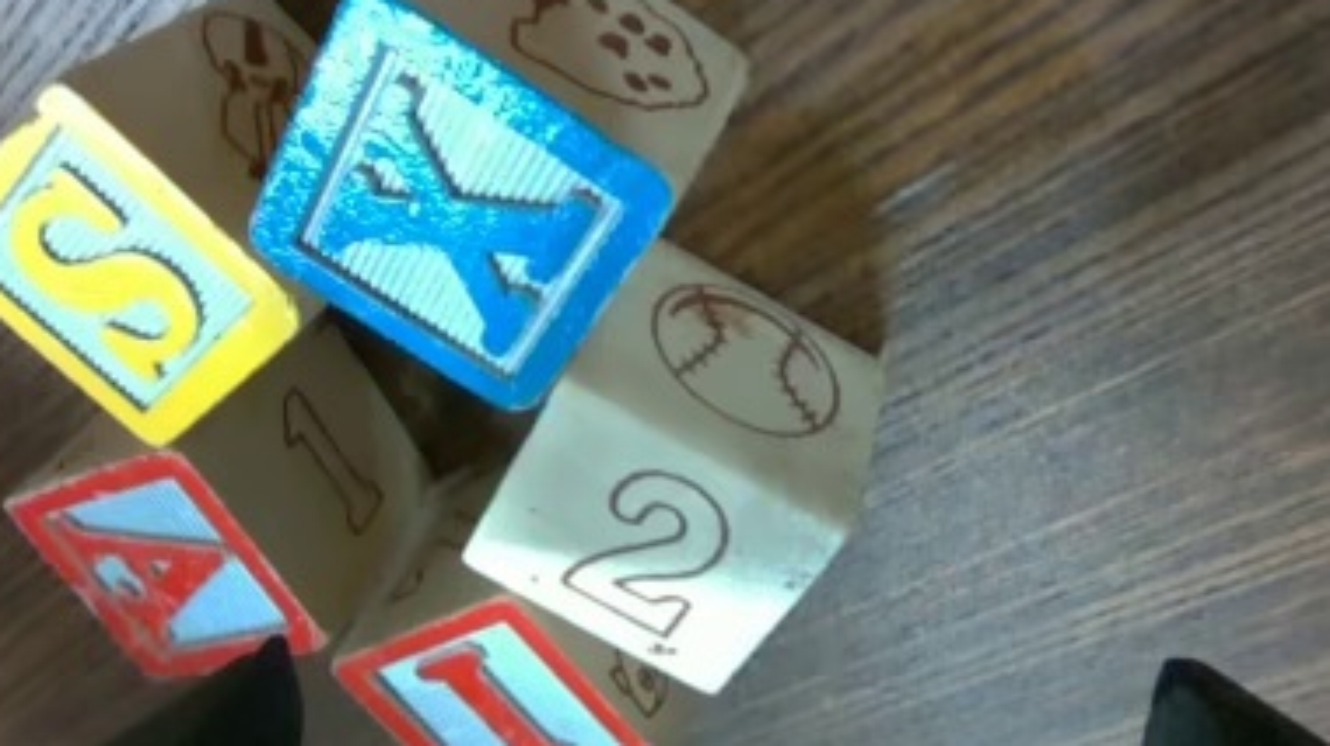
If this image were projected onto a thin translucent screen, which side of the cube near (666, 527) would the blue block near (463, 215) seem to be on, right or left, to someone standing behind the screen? Right
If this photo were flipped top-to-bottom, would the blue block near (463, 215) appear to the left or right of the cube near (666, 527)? Left
